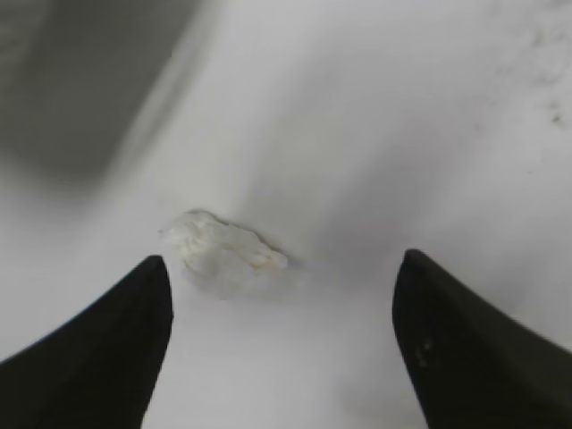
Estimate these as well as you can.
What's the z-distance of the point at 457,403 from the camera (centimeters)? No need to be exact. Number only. 8
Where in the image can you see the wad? 224,251
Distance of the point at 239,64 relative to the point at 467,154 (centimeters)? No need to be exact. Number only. 11
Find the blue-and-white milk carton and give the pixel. No blue-and-white milk carton visible
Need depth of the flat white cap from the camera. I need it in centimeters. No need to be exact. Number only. No flat white cap in this image
